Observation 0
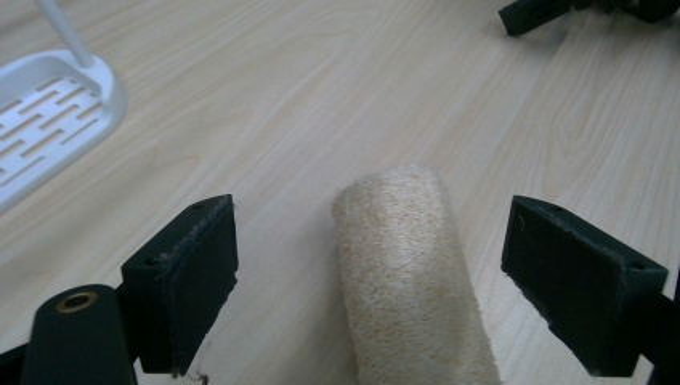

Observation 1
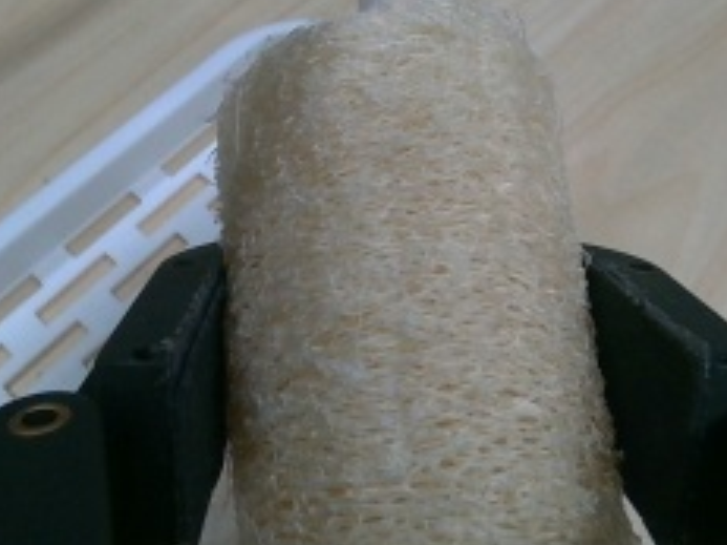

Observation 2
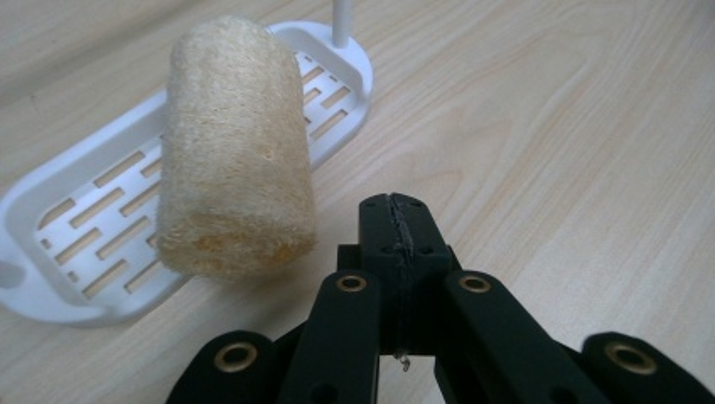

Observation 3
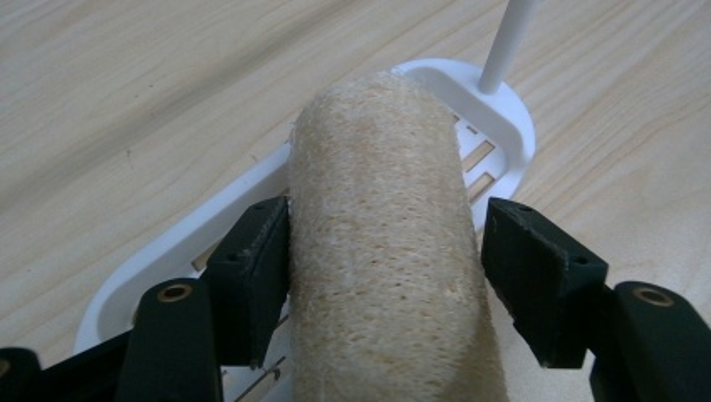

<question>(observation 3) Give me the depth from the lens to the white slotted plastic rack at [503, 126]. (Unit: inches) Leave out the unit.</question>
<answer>5.2</answer>
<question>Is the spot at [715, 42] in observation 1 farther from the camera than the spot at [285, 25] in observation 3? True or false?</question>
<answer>True.</answer>
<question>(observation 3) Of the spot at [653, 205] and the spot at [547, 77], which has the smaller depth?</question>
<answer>spot at [653, 205]</answer>
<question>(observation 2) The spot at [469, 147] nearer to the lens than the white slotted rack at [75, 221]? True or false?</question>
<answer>False.</answer>
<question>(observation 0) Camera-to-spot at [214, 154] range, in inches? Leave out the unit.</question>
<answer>7.4</answer>
